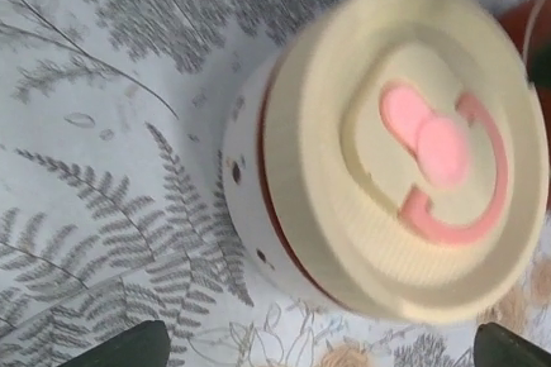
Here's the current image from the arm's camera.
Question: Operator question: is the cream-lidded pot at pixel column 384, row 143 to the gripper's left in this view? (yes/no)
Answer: No.

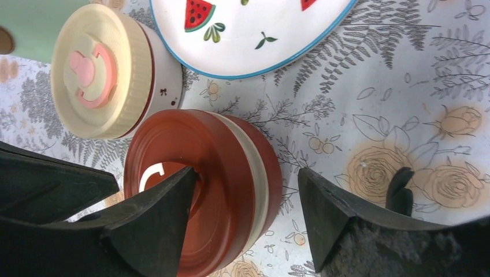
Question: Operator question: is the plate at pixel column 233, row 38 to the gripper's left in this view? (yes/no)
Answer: Yes.

